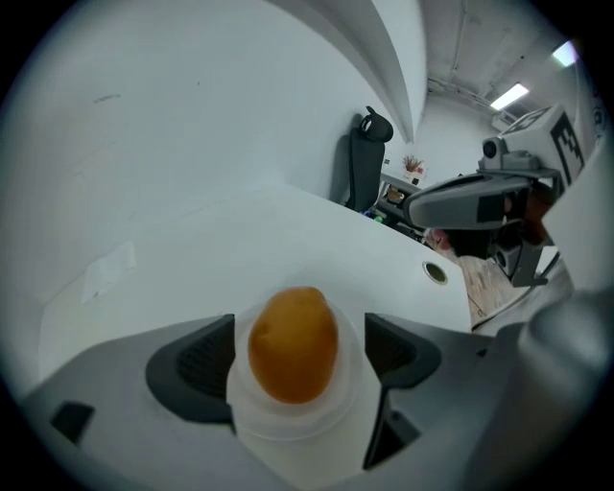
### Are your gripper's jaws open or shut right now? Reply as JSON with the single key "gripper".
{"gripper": "open"}

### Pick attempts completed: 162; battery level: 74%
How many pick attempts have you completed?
162 pick attempts

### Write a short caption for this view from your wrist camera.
Gripper over an orange item on a white table

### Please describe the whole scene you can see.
Your gripper's dark fingers are on either side of a rounded orange item, which sits on a pale round dish on a white table. Another robot arm is on the right, and a black chair stands beyond the table. White walls surround the area, and bright ceiling lights shine at the upper right.

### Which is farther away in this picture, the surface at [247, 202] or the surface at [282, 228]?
surface at [247, 202]

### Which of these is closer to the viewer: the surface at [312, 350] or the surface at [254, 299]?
surface at [312, 350]

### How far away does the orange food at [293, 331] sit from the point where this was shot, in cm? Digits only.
10.2

